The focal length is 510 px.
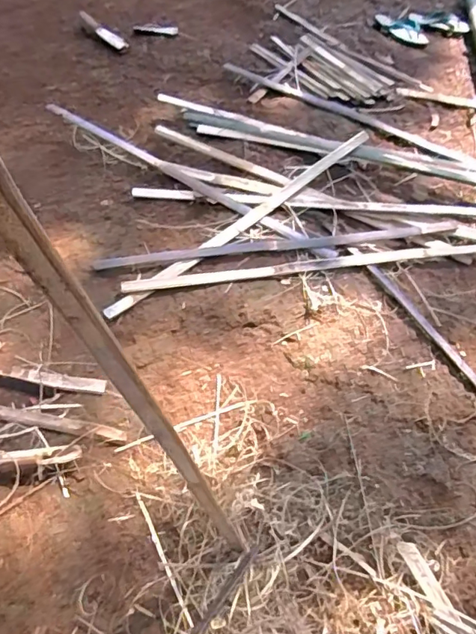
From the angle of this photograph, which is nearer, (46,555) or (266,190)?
(46,555)

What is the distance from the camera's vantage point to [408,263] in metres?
1.228

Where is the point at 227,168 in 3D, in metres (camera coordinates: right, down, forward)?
(-0.029, -0.390, 1.380)

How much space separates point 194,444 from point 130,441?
115 millimetres

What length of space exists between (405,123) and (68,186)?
3.405 feet

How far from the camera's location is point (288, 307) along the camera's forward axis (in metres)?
1.112

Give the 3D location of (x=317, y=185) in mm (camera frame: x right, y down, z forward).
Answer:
(213, -349, 1400)

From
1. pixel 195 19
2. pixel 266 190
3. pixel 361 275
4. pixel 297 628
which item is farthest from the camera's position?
pixel 195 19

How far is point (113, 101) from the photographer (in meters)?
1.602

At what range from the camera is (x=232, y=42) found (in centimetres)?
182.9

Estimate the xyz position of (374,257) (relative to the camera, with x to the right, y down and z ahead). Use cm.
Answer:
(32.2, -13.8, 121.9)

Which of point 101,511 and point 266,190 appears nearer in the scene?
point 101,511

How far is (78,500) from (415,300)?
82.5 centimetres

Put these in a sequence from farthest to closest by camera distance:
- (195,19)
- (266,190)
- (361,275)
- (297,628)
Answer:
1. (195,19)
2. (266,190)
3. (361,275)
4. (297,628)

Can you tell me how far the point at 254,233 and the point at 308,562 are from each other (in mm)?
740

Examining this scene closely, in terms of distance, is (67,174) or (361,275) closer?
(361,275)

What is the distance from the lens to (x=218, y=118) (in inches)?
58.83

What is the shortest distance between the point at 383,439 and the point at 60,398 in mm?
615

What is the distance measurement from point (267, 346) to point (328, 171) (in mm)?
608

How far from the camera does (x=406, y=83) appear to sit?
1.795 meters

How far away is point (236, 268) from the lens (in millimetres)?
1161

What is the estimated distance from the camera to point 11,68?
1.696m

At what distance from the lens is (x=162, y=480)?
0.859 metres
